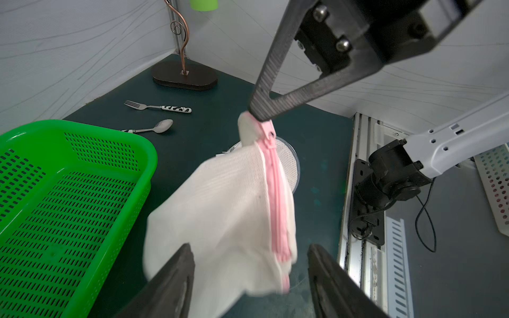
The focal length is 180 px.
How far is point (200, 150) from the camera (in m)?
0.45
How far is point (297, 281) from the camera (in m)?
0.31
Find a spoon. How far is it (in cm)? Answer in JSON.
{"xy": [165, 124], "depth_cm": 46.5}
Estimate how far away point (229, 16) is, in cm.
59.3
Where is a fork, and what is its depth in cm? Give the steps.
Pixel: (135, 105)
Edge pixels: (124, 104), (191, 112)
Size in the image = √((191 − 124)² + (112 − 104)²) = 67 px
True size ≈ 18.9 cm
Distance from the camera = focal length × true size / size in the image = 180 × 18.9 / 67 = 50.8 cm
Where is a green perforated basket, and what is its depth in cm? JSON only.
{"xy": [77, 171], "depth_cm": 37.1}
